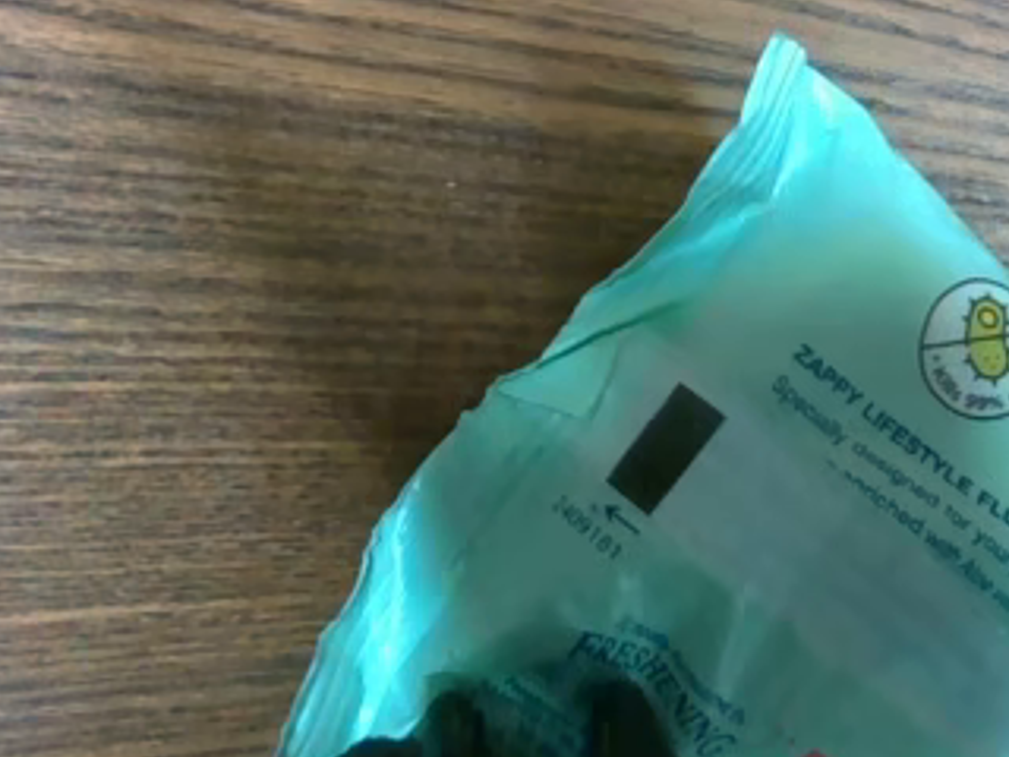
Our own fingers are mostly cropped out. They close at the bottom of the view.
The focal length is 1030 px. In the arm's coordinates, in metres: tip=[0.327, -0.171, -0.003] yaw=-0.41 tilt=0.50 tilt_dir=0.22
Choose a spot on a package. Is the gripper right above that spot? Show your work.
Package: at (811, 506)
Spot straight below the gripper: (535, 747)
Error right in the picture ≈ 0.021 m
Error up in the picture ≈ 0.024 m
Picture right, in the arm's axes = (cos(yaw), sin(yaw)) = (cos(-0.41), sin(-0.41)) = (0.917, -0.399)
Picture up, in the arm's axes = (-sin(yaw), cos(yaw)) = (0.399, 0.917)
Move = error right × picture right + error up × picture up = 0.021 × (0.917, -0.399) + 0.024 × (0.399, 0.917) = (0.029, 0.014) m
New position = tip + move = (0.327, -0.171) + (0.029, 0.014) = (0.356, -0.157) m
Length of the move = √(0.029² + 0.014²) = 0.032 m
Lined up (within 0.02 m)? 0.032 ≥ 0.02, so no
